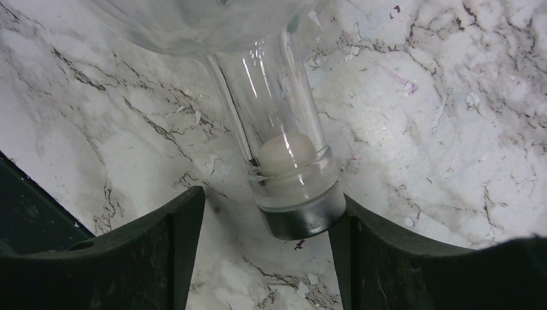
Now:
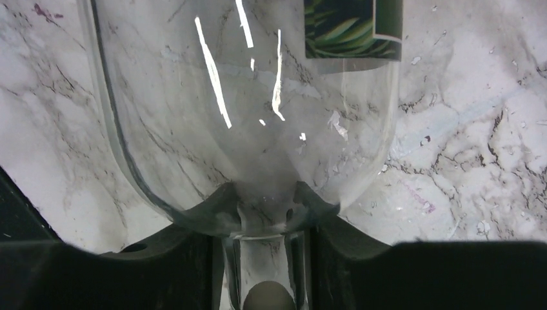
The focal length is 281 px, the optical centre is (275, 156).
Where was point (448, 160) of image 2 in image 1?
[423, 30]
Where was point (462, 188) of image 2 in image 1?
[443, 60]
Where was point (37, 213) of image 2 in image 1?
[12, 165]
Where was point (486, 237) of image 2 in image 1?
[477, 111]
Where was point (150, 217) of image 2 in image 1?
[126, 149]
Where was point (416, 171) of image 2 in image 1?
[391, 48]
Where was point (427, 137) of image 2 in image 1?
[397, 8]
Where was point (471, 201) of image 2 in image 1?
[455, 73]
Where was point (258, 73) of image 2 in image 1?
out of view
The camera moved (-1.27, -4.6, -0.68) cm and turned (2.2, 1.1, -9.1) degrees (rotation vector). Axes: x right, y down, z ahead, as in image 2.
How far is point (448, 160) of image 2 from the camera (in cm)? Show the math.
Same point in image 1: (423, 30)
Lens distortion: small
With the camera's turn undone = (423, 30) rotated by (-2.2, -1.1, 9.1) degrees = (431, 68)
Parallax in y = 68 - 160 = -92 px
Pixels from centre = 68 - 156 = -88 px
Depth = (focal length * move down - pixels from centre * move ahead) / parallax = (281 * (-4.6) - (-88) * (-0.68)) / (-92) = (-1292.6 - 59.84) / (-92) = -1352.44 / (-92) = 14.7 cm
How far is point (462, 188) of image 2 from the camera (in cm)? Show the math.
Same point in image 1: (443, 60)
Lens distortion: small
With the camera's turn undone = (443, 60) rotated by (-2.2, -1.1, 9.1) degrees = (446, 99)
Parallax in y = 99 - 188 = -89 px
Pixels from centre = 99 - 156 = -57 px
Depth = (focal length * move down - pixels from centre * move ahead) / parallax = (281 * (-4.6) - (-57) * (-0.68)) / (-89) = (-1292.6 - 38.76) / (-89) = -1331.36 / (-89) = 15.0 cm
